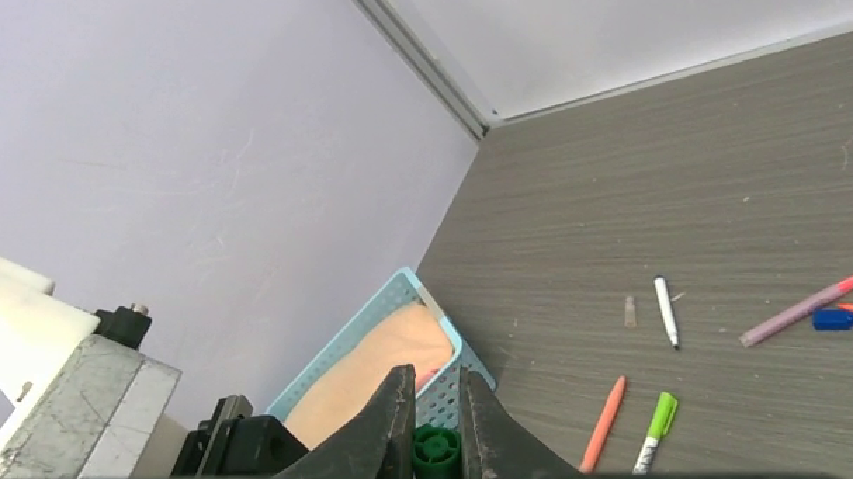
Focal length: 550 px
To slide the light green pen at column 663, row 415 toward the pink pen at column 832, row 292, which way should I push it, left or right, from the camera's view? right
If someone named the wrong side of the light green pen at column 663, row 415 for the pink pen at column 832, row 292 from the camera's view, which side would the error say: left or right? left
